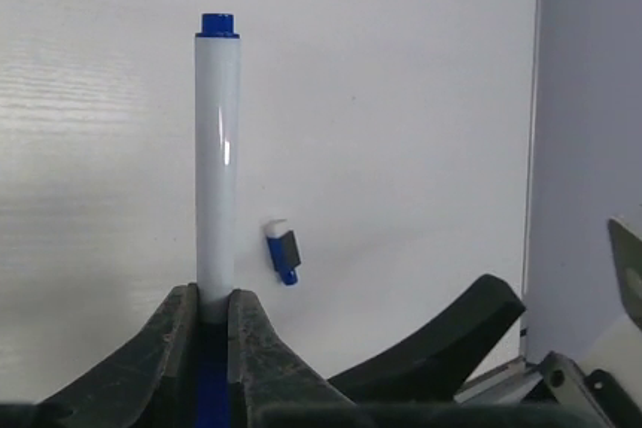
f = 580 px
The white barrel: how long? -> Approximately 7.1 centimeters.
